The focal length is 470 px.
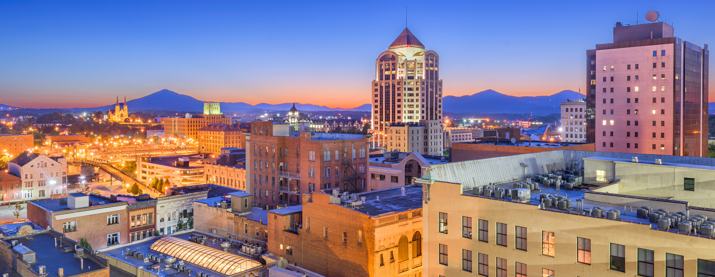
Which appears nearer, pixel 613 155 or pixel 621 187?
pixel 621 187

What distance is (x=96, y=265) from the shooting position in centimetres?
4038

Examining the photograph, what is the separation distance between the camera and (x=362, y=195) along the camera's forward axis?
168 feet

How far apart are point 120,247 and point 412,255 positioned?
3652 centimetres

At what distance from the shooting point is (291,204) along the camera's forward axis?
72.3 m

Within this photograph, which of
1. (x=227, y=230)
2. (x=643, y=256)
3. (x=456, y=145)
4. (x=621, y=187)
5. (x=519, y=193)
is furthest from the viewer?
(x=456, y=145)

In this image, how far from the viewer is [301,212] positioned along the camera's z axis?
51.8 m

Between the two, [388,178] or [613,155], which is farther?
[388,178]

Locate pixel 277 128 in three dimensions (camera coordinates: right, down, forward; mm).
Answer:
(-12911, -1640, 75750)

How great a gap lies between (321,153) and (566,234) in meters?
43.1

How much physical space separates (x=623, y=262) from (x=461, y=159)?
4971 cm

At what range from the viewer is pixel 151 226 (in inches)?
2835

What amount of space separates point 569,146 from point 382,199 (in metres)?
35.0

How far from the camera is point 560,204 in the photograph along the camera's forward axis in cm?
3050

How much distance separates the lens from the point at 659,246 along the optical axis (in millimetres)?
25141

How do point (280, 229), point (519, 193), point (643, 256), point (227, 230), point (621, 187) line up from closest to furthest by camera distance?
1. point (643, 256)
2. point (519, 193)
3. point (621, 187)
4. point (280, 229)
5. point (227, 230)

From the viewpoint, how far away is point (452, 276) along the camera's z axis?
35500 millimetres

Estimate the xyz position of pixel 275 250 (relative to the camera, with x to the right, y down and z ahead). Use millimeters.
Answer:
(-8882, 12138, 51125)

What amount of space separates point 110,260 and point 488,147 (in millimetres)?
53128

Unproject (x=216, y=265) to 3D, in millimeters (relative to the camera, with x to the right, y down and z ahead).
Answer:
(-14550, 13064, 48688)

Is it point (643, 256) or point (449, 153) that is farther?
point (449, 153)

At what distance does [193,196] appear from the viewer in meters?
79.5

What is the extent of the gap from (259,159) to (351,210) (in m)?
39.2
